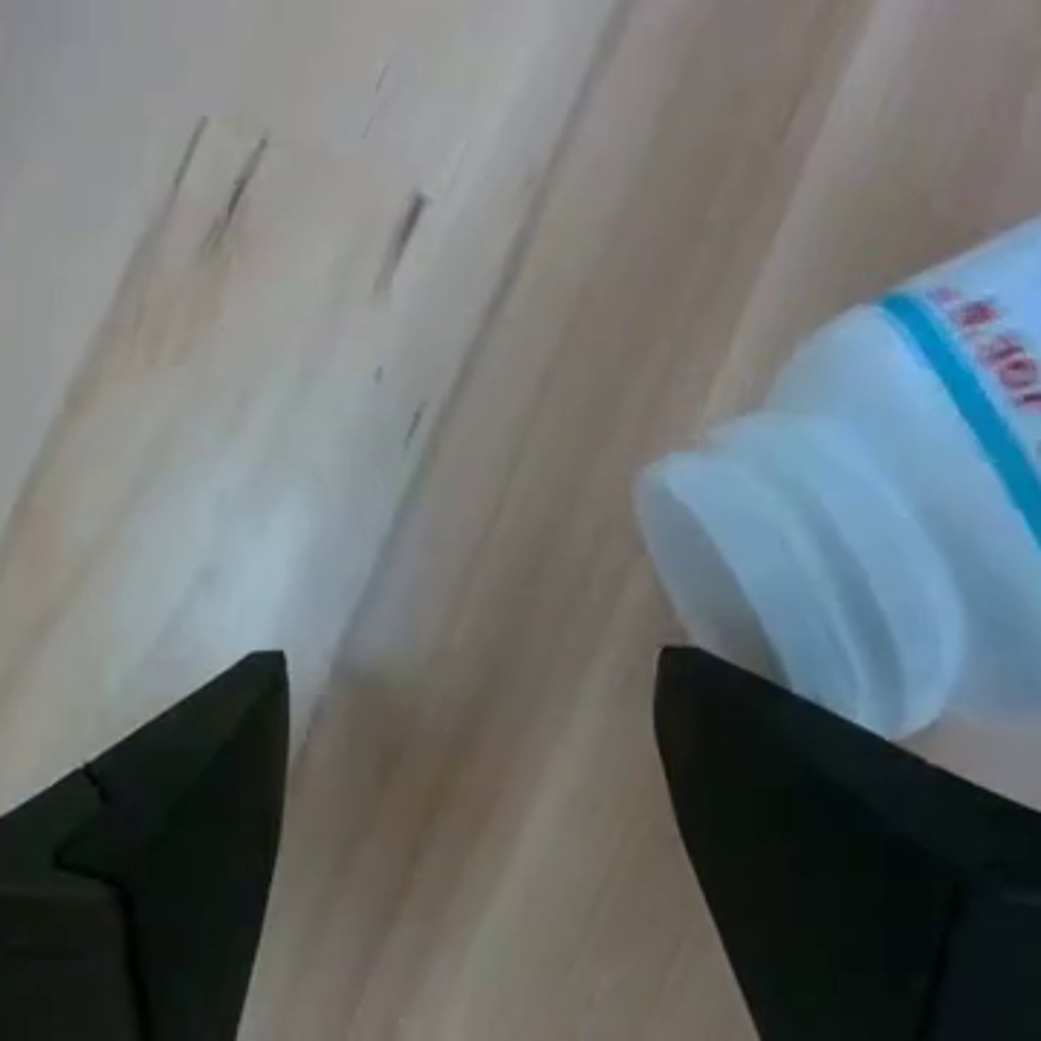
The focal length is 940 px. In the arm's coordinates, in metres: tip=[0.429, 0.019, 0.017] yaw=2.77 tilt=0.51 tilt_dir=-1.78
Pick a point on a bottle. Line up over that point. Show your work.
Bottle: at (984, 533)
Going straight down, the gripper lands at: (471, 691)
Error right in the picture ≈ 0.049 m
Error up in the picture ≈ 0.016 m
Picture right, in the arm's axes = (cos(yaw), sin(yaw)) = (cos(2.77), sin(2.77)) = (-0.932, 0.363)
Picture up, in the arm's axes = (-sin(yaw), cos(yaw)) = (-0.363, -0.932)
Move = error right × picture right + error up × picture up = 0.049 × (-0.932, 0.363) + 0.016 × (-0.363, -0.932) = (-0.051, 0.003) m
Target = tip + move = (0.429, 0.019) + (-0.051, 0.003) = (0.378, 0.022) m
Distance to move = √((-0.051)² + 0.003²) = 0.051 m
Lined up already (within 0.02 m)? 0.051 ≥ 0.02, so no
